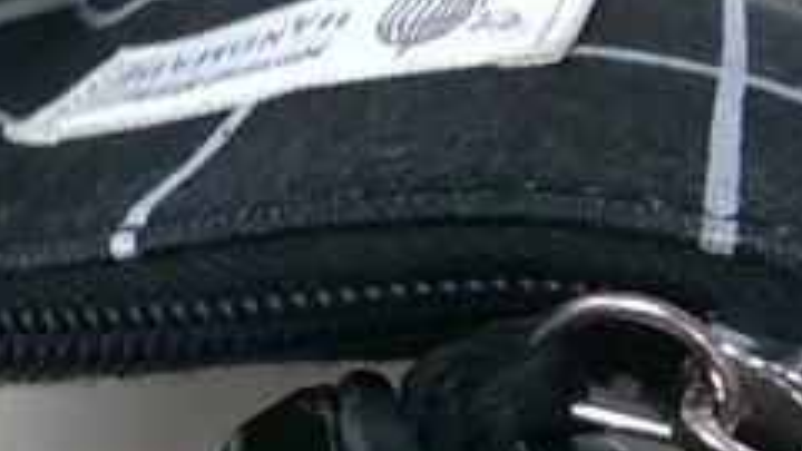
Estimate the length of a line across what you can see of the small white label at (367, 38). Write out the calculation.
Real size: about 4.5 cm
Opposite edges: (68, 87), (596, 2)
Size in the image = sqrt((596 - 68)^2 + (87 - 2)^2) = 535 px
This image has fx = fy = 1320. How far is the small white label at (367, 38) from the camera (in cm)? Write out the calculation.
Distance from the camera = focal length * real size / size in the image = 1320 * 4.5 / 535 = 11.1 cm
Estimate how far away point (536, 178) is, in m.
0.085
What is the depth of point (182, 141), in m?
0.099
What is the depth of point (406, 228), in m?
0.084
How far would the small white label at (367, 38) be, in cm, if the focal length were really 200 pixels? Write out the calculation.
Distance from the camera = focal length * real size / size in the image = 200 * 4.5 / 535 = 1.7 cm
